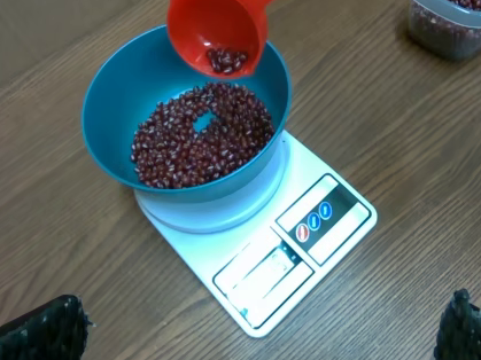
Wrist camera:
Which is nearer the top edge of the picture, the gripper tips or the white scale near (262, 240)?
The white scale near (262, 240).
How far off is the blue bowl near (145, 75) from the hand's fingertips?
30.7 cm.
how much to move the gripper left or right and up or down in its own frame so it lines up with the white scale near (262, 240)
0.5 cm left; 11.1 cm down.
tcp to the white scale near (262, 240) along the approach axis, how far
19.6 cm.
